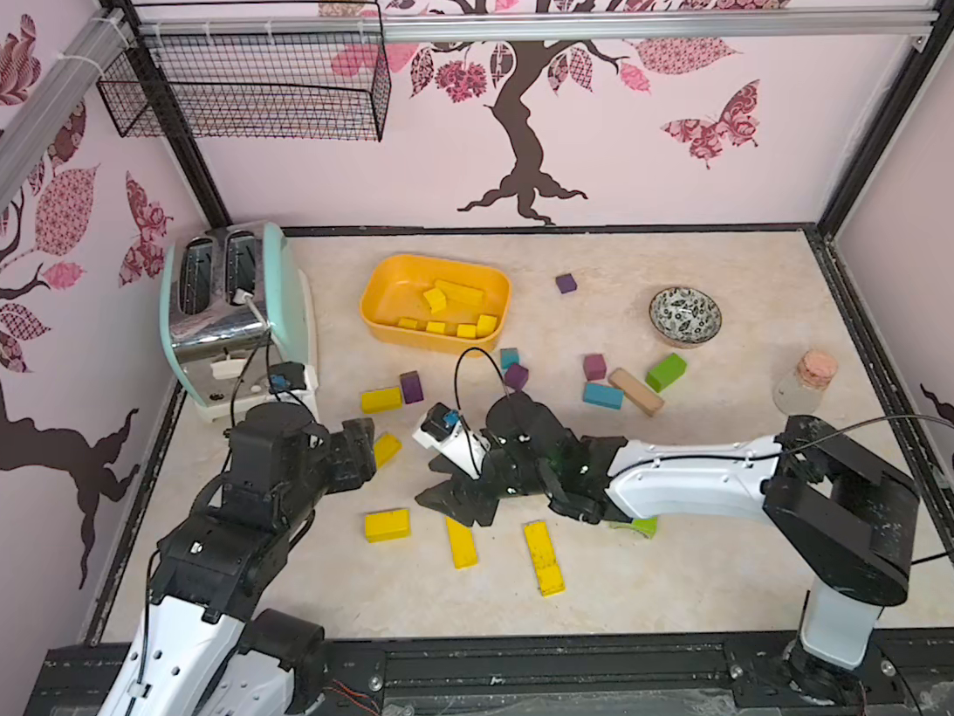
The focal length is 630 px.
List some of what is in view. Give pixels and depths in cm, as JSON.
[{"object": "yellow flat centre block", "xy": [459, 297], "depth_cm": 111.6}, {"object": "yellow long front block", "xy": [538, 533], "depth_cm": 85.9}, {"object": "yellow short block", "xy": [387, 526], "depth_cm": 85.5}, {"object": "green block", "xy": [670, 371], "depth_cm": 102.6}, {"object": "patterned ceramic bowl", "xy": [681, 315], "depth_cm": 108.9}, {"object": "black wire basket", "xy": [244, 89], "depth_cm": 123.6}]
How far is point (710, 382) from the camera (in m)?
1.023
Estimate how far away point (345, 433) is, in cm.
65.4
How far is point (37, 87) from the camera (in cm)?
76.5
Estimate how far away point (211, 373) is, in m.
0.870
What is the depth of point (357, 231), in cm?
127.6
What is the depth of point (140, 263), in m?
0.995
